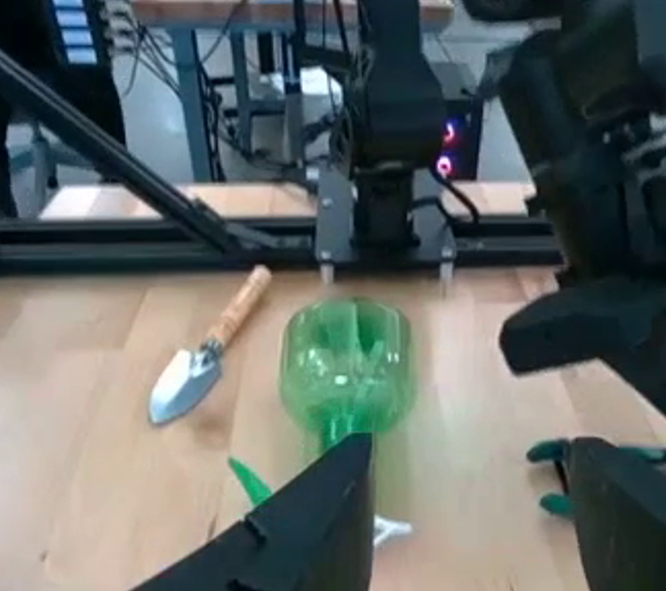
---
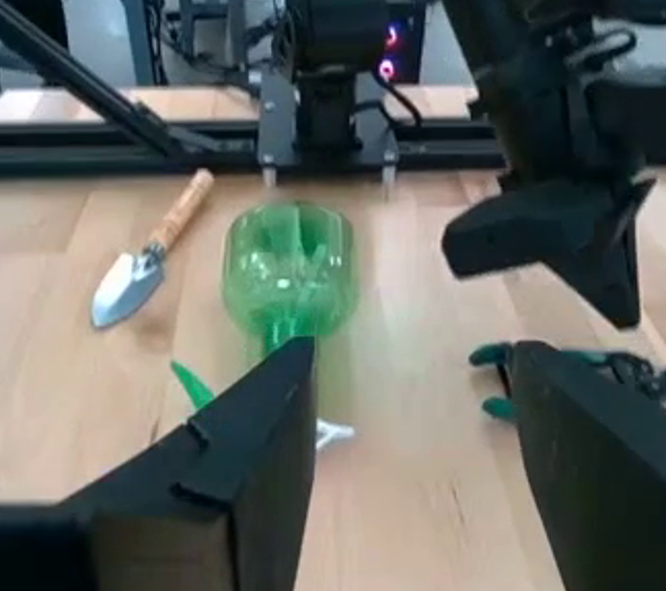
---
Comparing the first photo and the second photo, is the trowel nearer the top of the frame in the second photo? Yes.
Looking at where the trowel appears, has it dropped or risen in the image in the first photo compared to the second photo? Dropped.
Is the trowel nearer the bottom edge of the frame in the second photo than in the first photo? No.
